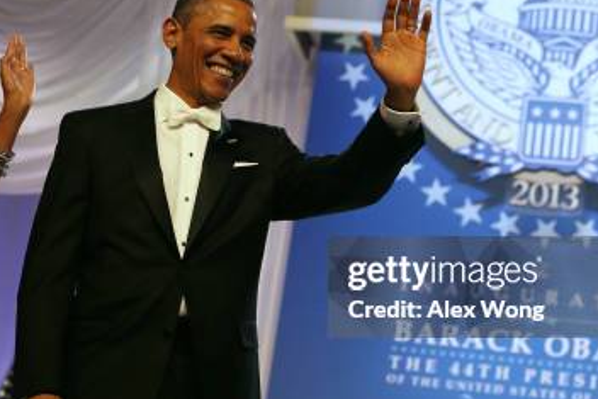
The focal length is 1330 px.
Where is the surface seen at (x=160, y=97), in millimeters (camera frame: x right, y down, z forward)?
(-260, -192, 2483)

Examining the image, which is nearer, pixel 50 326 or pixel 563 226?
pixel 50 326

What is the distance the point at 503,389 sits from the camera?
458 centimetres

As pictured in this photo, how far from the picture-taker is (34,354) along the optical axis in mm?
2184

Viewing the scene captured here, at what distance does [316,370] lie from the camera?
15.7 ft

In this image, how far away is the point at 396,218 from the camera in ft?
16.0

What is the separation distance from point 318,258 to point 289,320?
0.82ft

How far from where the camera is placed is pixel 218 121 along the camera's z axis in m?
2.41

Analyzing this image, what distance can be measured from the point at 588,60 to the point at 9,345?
11.8ft

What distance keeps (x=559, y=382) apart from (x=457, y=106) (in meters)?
1.05

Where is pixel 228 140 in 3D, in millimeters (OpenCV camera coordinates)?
(-127, -107, 2393)

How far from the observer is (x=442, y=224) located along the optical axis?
15.8ft

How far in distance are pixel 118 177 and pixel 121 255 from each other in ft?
0.48

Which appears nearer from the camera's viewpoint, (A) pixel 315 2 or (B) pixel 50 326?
(B) pixel 50 326

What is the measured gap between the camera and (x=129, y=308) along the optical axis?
221 centimetres

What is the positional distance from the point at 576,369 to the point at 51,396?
273 cm

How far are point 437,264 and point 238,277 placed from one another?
97 cm

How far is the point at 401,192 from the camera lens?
490 cm

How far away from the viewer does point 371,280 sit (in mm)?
2922

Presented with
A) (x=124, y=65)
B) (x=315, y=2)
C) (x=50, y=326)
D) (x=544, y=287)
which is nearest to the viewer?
(x=50, y=326)

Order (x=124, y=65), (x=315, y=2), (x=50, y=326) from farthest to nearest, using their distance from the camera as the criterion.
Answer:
(x=124, y=65) → (x=315, y=2) → (x=50, y=326)

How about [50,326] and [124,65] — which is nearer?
[50,326]

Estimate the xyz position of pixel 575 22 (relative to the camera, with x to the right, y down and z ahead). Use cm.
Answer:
(100, -64, 487)
